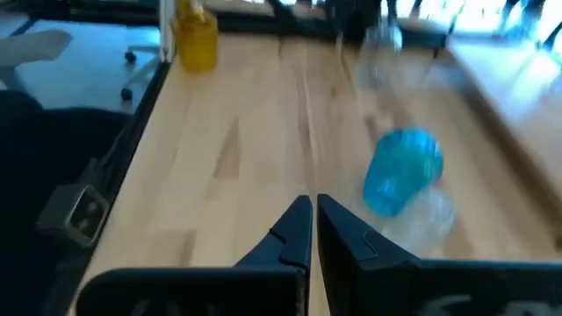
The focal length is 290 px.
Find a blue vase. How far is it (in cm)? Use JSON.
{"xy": [407, 162], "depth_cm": 27.6}
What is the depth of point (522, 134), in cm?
37.7
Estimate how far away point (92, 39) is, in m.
0.52
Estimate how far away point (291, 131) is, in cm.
40.9
